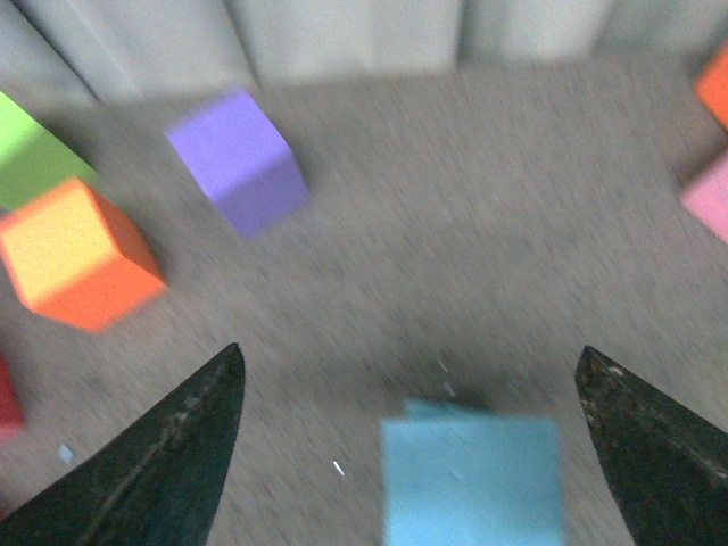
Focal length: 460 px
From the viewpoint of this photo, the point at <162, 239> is 32.4 centimetres away.
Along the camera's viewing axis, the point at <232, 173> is 26.8 centimetres out.
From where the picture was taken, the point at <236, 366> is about 9.4 centimetres away.
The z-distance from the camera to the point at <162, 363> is 29.5 centimetres.
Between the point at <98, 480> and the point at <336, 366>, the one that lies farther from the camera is the point at <336, 366>.
